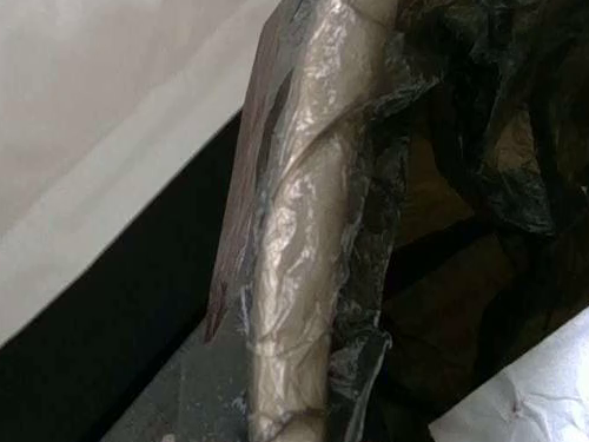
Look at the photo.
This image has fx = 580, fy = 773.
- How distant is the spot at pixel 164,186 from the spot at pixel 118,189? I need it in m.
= 0.03
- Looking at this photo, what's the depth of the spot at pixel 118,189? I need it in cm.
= 31
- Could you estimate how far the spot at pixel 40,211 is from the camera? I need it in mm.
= 290
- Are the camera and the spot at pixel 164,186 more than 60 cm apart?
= No
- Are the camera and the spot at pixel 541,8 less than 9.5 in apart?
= Yes
